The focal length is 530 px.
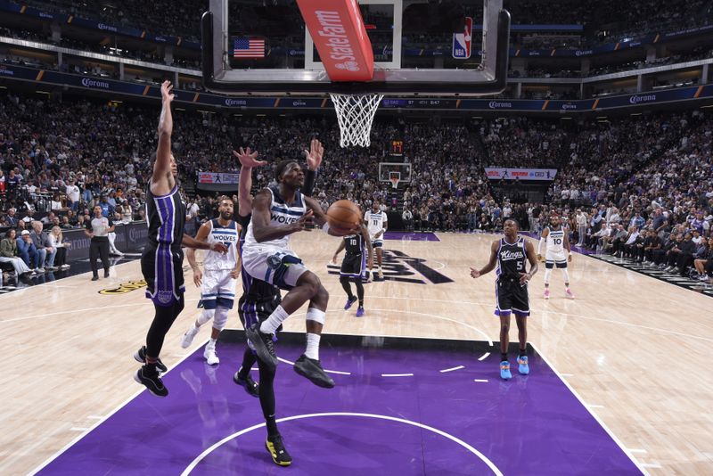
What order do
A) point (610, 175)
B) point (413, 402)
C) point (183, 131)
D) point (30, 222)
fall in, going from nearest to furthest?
point (413, 402) → point (30, 222) → point (610, 175) → point (183, 131)

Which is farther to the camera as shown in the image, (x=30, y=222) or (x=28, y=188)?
(x=28, y=188)

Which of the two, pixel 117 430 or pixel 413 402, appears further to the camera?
pixel 413 402

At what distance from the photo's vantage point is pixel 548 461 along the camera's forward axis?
4.01 meters

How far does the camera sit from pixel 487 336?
25.1 ft

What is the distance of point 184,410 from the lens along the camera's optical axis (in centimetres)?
479

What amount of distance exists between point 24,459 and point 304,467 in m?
2.05

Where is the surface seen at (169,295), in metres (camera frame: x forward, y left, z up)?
(3.92, 1.39, -0.43)

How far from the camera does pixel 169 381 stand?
553 cm

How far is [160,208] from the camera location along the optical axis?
3887 mm

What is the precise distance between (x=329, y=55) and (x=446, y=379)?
16.0 feet

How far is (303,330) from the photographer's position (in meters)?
7.75

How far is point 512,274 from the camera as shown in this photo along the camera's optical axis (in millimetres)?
5934

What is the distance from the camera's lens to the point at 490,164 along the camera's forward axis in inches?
1310

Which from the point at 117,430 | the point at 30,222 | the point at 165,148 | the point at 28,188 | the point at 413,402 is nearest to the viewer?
the point at 165,148

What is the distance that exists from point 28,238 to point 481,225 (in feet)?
67.2

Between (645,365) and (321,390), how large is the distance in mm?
4106

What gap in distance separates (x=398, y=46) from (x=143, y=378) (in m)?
6.22

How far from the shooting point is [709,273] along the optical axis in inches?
525

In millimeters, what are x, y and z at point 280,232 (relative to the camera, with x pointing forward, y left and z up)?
(3684, 532, 40)

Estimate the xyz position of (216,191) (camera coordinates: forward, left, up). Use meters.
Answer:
(32.03, 8.53, 2.84)

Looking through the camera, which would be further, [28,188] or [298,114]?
[298,114]

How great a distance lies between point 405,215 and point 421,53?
18480 mm
